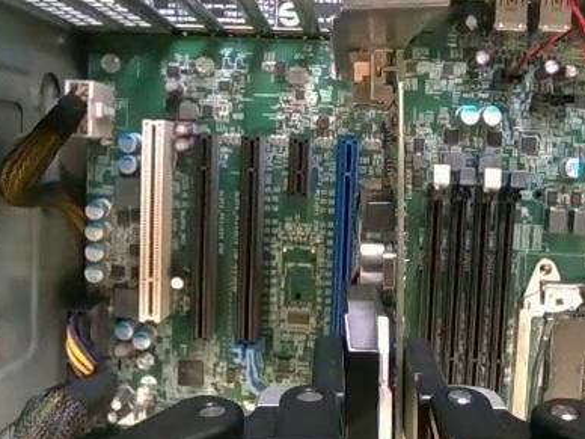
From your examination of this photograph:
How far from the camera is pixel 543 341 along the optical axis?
252mm

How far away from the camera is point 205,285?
26.0 cm

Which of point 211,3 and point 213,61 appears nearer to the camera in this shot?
point 211,3

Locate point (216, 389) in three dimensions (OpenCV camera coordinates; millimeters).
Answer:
(-34, 76, 268)

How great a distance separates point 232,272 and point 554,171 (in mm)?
145

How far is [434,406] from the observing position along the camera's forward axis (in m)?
0.112

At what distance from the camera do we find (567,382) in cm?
25.3

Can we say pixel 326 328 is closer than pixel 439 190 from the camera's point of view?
No

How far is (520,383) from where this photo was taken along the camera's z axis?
255 mm

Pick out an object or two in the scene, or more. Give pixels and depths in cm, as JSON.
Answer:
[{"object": "gpu", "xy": [367, 322], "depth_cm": 14.9}]

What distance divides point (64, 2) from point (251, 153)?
8.9 centimetres

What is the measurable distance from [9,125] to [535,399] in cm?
24.1

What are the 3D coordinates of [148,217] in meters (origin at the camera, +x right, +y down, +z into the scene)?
(-0.060, -0.001, 0.253)

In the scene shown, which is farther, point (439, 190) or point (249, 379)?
point (249, 379)

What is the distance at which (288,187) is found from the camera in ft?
0.823

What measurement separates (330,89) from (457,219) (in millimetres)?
78

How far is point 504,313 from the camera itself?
0.250 metres

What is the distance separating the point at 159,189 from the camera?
0.828 ft
